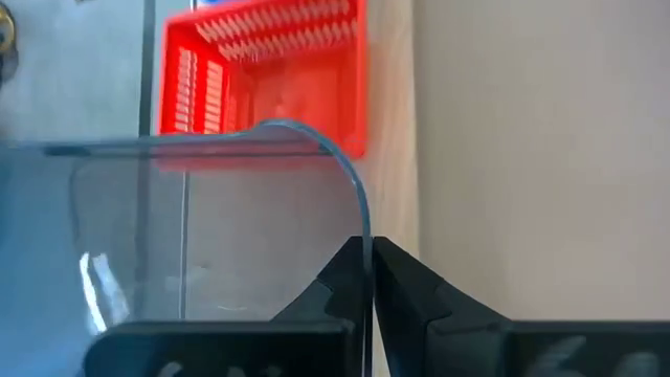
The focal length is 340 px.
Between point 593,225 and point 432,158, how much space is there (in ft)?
0.414

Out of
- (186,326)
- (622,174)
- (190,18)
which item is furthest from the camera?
(190,18)

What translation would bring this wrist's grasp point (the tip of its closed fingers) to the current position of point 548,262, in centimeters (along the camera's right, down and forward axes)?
(14.6, 3.3, 14.1)

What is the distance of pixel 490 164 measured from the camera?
27.5cm

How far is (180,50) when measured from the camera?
0.314 m

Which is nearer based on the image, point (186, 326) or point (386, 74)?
point (186, 326)

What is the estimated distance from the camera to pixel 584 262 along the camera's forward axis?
0.241 metres

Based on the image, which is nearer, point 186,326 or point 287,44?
point 186,326

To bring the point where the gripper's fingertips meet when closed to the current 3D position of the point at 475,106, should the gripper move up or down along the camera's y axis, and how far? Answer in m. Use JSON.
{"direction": "up", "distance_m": 0.092}

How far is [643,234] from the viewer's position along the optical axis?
0.754ft

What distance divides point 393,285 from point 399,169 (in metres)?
0.233

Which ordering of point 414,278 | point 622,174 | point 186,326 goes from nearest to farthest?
point 186,326 → point 414,278 → point 622,174

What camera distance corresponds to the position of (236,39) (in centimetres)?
33.5

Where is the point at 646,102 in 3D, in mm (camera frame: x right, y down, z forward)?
(219, -64, 238)

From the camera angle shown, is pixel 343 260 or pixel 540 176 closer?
pixel 343 260

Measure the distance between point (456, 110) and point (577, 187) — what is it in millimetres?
109

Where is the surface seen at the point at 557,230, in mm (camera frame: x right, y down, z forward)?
(163, 29, 250)

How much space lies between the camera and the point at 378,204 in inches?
11.98

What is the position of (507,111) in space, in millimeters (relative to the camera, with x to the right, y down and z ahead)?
(138, -66, 275)

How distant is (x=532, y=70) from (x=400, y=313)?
27.5cm

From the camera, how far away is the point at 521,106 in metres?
0.271

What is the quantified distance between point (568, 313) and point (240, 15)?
1.185 ft

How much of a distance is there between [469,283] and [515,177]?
0.092m

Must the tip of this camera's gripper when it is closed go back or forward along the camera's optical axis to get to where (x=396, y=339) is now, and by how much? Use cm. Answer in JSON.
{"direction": "back", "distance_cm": 3.4}

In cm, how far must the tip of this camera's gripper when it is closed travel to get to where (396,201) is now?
19.5

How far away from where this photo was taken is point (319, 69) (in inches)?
13.24

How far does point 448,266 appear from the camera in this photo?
27.8 cm
